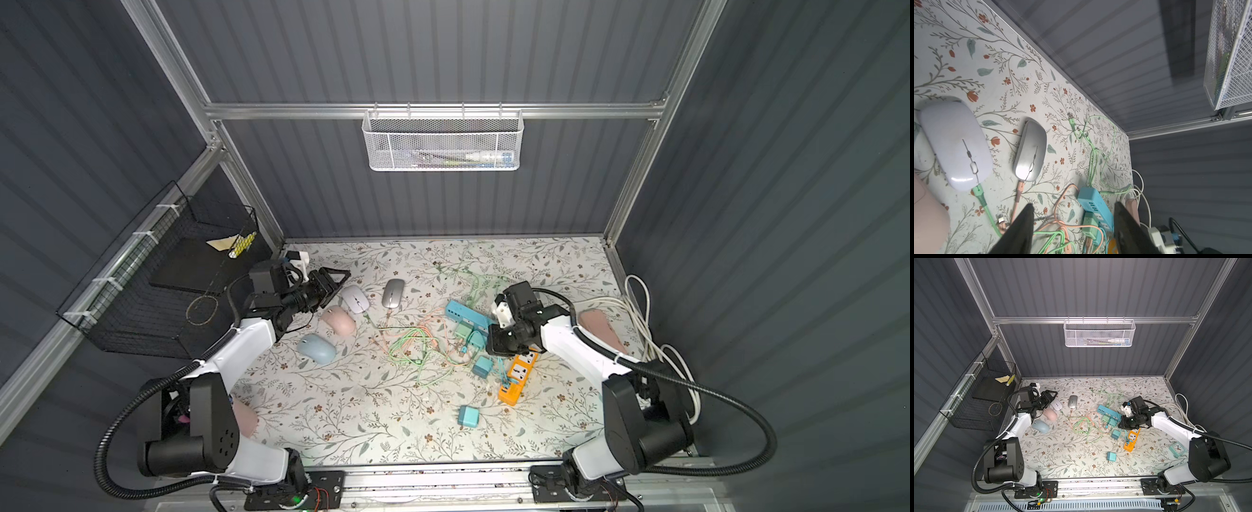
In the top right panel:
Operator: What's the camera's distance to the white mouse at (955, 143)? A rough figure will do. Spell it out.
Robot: seventeen centimetres
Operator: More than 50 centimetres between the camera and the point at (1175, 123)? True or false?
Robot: true
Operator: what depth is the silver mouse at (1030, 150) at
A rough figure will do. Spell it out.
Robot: twenty-six centimetres
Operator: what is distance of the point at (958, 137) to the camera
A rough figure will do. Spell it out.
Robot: seventeen centimetres
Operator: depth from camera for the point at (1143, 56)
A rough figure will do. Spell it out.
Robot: forty-four centimetres
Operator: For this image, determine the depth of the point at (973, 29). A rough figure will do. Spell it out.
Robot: twenty-four centimetres
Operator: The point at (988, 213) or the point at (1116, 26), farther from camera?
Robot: the point at (1116, 26)
